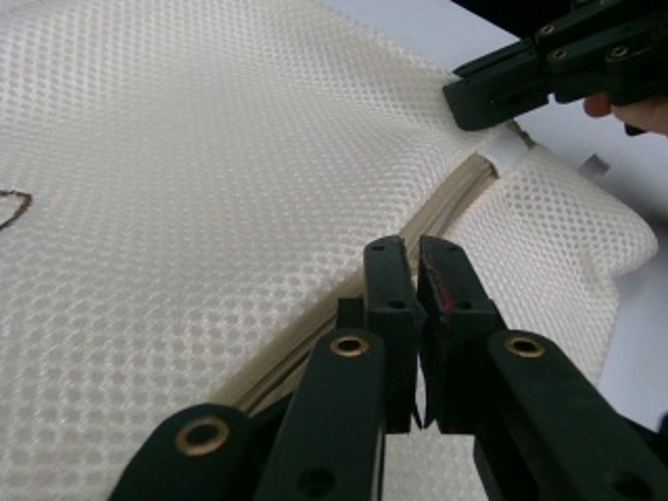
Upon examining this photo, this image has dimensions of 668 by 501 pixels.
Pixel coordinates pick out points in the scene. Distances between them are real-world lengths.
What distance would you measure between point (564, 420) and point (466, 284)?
0.112 feet

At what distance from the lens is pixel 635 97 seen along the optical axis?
0.600 ft

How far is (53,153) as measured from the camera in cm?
18.0

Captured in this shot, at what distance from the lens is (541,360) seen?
6.7 centimetres

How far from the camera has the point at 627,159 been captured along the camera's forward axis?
289 millimetres

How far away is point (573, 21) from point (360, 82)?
0.10 m

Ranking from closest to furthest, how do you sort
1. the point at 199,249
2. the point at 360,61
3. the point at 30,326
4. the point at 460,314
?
the point at 460,314, the point at 30,326, the point at 199,249, the point at 360,61

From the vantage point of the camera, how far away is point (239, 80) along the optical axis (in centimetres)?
22.6

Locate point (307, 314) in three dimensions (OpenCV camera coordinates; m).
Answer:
(-0.007, 0.018, 0.129)

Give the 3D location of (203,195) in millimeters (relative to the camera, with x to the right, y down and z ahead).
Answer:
(-51, -22, 181)

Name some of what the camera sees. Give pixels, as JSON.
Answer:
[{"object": "tan zipper", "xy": [445, 205]}, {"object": "cream mesh laundry bag", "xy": [163, 188]}]

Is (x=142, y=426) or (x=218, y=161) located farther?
(x=218, y=161)

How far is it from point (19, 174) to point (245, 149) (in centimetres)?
8.2

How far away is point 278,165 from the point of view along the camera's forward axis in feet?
0.64

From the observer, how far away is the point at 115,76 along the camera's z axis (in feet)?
0.68

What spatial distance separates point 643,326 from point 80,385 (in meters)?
0.23

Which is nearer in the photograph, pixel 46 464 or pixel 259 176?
pixel 46 464

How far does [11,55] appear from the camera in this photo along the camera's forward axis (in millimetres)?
190
